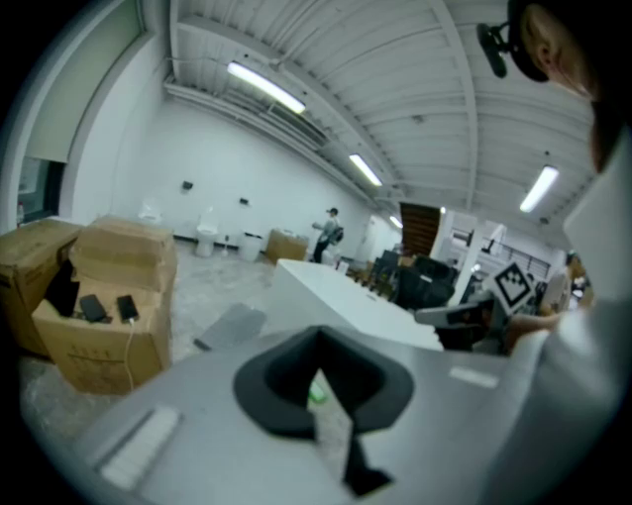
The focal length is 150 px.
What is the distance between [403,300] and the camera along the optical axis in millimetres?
1245

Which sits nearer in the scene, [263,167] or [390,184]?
[263,167]

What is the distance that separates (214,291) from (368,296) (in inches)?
59.14

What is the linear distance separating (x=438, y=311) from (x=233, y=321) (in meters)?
1.355

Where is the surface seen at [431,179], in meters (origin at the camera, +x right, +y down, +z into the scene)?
(2.390, -1.513, 2.483)

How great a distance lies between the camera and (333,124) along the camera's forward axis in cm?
209.6

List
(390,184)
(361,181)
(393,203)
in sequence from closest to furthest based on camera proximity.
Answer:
(390,184)
(361,181)
(393,203)

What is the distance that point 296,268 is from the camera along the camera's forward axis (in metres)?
1.285

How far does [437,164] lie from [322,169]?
2.549 m

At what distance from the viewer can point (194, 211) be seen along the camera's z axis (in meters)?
2.182

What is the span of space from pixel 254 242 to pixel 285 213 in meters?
1.180

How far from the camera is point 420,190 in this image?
3.183 metres

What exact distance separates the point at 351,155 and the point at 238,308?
9.469ft

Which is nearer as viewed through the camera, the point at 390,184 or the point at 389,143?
the point at 389,143

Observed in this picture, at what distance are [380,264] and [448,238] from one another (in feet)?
8.164

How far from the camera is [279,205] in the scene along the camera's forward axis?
3197 millimetres

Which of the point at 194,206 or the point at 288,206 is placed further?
the point at 288,206

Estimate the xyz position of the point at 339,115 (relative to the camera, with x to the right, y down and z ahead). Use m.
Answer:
(0.318, -1.877, 1.615)

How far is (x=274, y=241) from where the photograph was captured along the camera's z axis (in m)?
3.068

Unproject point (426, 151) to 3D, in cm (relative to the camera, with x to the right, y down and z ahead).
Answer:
(178.9, -163.4, 183.7)

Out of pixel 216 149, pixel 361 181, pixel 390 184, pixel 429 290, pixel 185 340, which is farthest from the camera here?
pixel 361 181

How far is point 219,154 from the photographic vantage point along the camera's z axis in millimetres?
2117

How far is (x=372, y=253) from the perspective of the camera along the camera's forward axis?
20.677 feet
